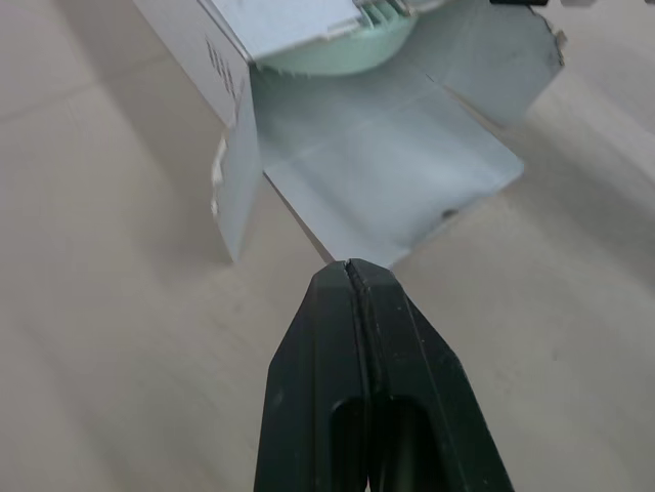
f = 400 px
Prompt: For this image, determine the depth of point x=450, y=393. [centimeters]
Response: 6.0

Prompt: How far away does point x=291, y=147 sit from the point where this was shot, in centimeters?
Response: 24.6

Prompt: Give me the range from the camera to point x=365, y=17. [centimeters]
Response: 18.1

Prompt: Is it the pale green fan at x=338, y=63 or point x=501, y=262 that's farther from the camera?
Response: point x=501, y=262

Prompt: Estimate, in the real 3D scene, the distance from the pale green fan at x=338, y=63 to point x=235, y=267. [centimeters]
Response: 11.5

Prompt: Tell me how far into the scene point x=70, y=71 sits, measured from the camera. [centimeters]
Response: 25.3

